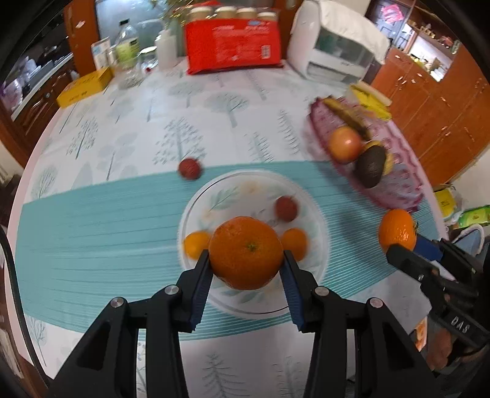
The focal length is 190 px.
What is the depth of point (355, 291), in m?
0.217
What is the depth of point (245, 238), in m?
0.099
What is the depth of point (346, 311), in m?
0.065
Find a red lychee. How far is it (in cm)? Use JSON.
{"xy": [286, 208], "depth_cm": 23.3}
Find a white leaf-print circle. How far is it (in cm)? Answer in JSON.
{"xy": [305, 216], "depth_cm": 25.8}
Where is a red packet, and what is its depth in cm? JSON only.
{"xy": [233, 46], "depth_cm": 35.2}
